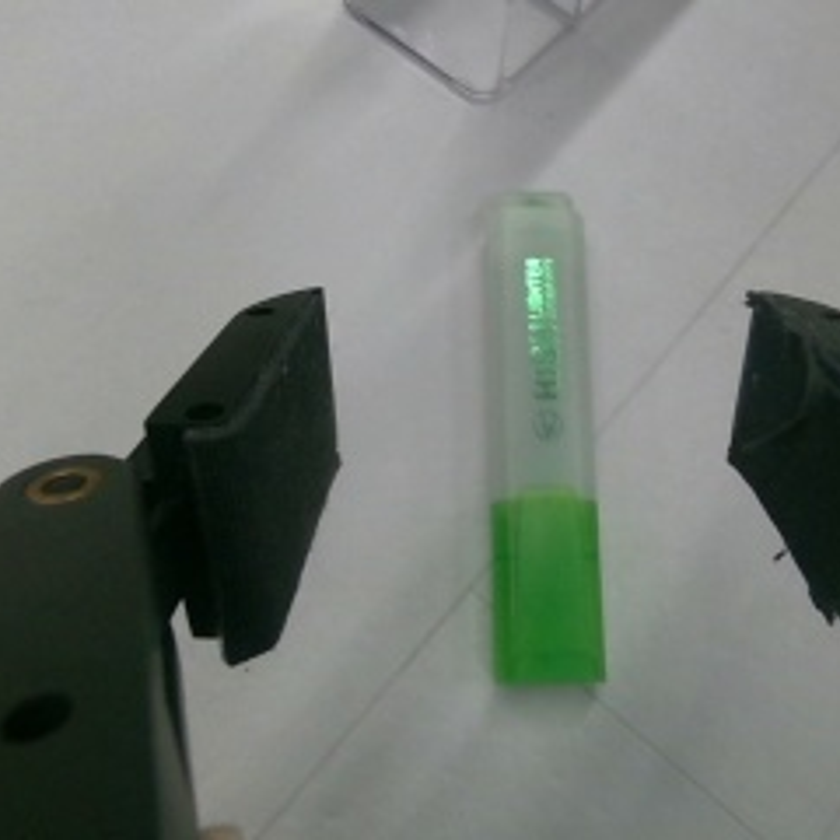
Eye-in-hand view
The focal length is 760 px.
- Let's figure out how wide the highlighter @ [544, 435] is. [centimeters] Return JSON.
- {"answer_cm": 2.4}
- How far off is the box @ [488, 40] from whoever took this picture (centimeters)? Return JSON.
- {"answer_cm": 22.3}
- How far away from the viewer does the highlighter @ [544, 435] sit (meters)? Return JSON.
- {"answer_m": 0.173}
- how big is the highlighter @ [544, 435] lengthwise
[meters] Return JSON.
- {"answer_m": 0.118}
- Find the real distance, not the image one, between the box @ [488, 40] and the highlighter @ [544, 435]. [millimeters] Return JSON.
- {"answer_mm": 127}
